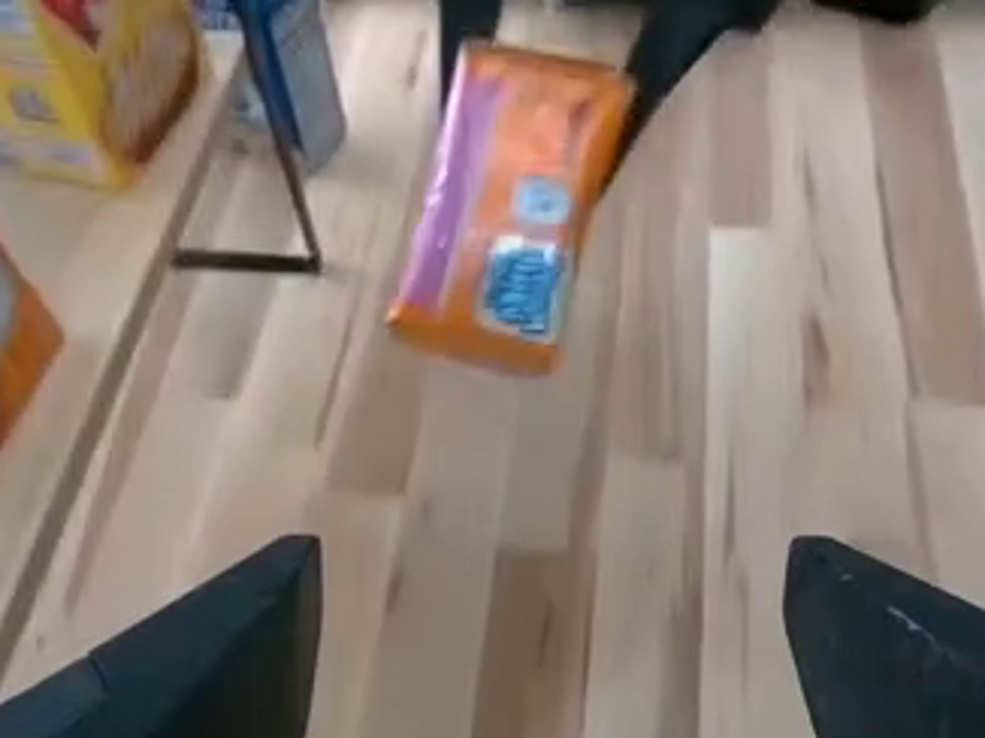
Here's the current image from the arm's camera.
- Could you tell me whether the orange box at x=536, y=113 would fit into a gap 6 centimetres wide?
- yep
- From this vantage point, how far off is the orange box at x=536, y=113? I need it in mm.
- Maybe 225 millimetres.
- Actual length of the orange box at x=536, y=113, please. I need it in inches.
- It's about 2.9 inches long.
